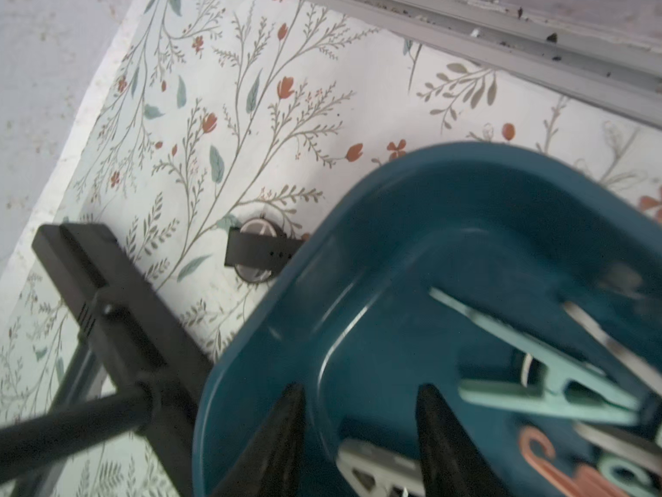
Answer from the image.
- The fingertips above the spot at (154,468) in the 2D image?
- yes
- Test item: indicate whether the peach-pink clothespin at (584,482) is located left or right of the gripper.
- right
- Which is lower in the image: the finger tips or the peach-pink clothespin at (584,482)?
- the peach-pink clothespin at (584,482)
